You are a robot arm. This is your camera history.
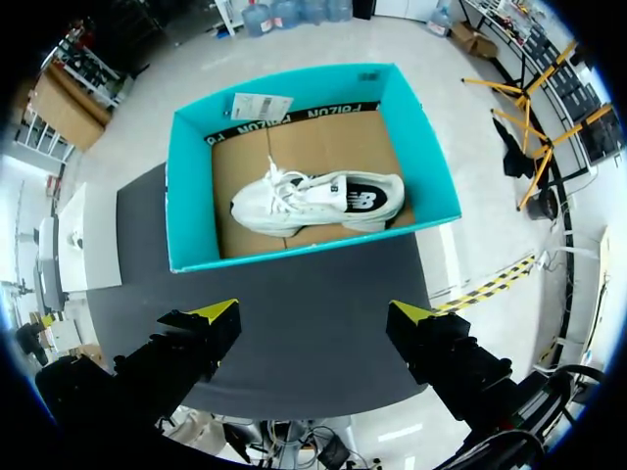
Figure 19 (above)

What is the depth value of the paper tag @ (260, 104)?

32.3 cm

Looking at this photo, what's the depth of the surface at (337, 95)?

33.8 cm

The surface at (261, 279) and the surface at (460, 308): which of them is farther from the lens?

the surface at (460, 308)

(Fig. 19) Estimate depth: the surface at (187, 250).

28.0 cm

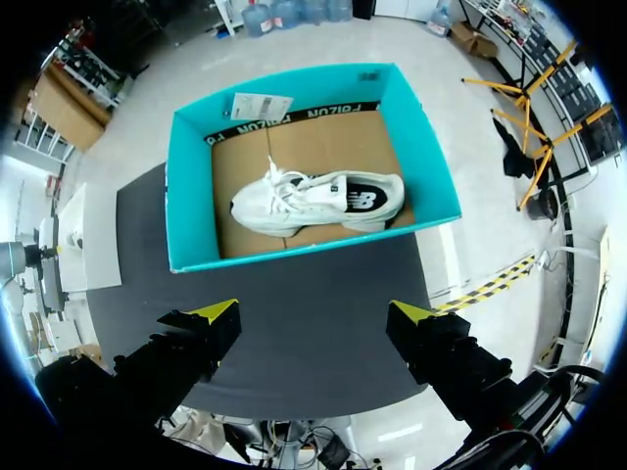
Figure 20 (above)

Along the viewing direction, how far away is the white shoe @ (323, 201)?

28.1 cm

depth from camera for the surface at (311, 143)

39.9 cm

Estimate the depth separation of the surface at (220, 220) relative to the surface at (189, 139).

7.6 cm

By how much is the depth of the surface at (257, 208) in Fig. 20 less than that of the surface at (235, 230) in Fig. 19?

7.0 cm

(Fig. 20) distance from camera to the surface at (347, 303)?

36.8 cm

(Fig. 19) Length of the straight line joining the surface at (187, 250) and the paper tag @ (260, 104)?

28.5 cm

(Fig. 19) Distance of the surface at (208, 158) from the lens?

39.6 cm

